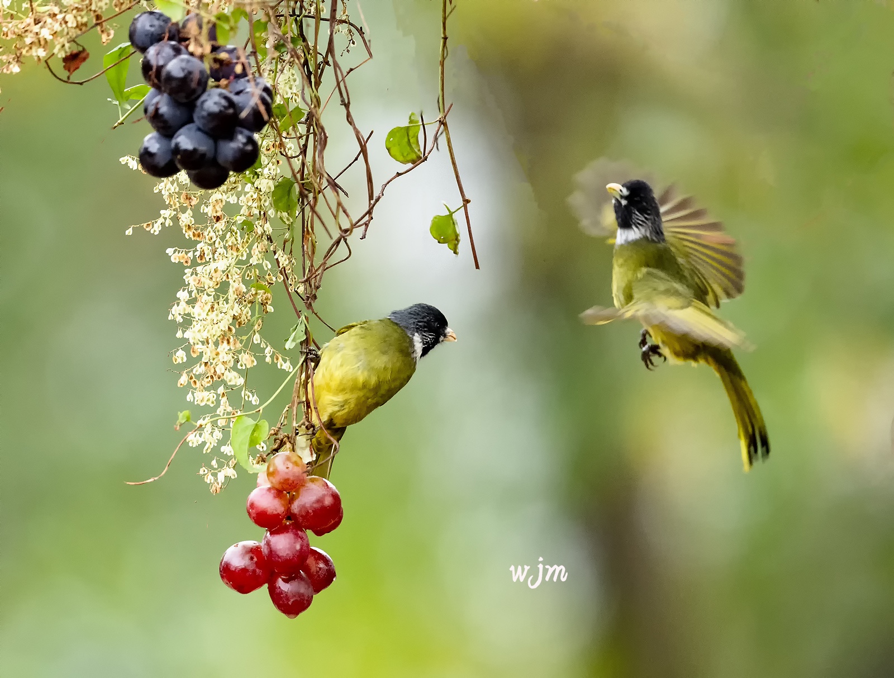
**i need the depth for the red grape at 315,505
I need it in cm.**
57.2 centimetres

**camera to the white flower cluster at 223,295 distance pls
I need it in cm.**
61.9 centimetres

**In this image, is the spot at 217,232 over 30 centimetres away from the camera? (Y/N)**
Y

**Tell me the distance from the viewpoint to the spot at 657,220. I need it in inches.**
31.9 inches

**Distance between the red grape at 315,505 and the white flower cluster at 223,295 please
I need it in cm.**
12.9 centimetres

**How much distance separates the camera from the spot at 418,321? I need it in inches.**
32.7 inches

